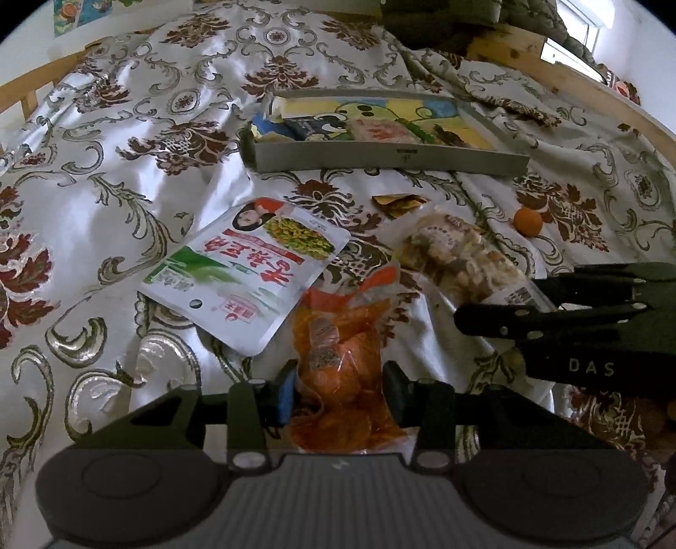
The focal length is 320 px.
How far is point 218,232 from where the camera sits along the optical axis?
0.729 ft

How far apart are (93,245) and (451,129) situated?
1.689 ft

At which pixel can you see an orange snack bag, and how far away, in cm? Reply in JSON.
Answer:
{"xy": [342, 338], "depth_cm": 14.4}

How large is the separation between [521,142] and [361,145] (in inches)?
11.46

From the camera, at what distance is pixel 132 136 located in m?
0.31

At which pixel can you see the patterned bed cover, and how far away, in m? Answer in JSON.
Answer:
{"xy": [148, 126], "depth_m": 0.356}

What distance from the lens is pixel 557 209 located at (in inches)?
13.00

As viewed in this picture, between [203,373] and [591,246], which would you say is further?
[591,246]

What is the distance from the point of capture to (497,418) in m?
0.07

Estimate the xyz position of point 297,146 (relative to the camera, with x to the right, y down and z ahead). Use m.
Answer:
(-0.047, -0.155, 0.304)

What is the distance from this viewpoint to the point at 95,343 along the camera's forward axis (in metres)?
0.13

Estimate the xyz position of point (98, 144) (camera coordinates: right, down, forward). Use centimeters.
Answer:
(-29.0, -17.7, 25.6)

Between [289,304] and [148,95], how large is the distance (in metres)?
0.54

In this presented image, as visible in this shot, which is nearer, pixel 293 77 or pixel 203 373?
pixel 203 373

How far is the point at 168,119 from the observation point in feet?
1.28

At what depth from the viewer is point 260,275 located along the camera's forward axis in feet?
0.63

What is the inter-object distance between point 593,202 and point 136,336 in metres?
0.55

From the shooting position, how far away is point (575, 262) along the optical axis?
272 mm

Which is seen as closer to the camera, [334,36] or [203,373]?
[203,373]
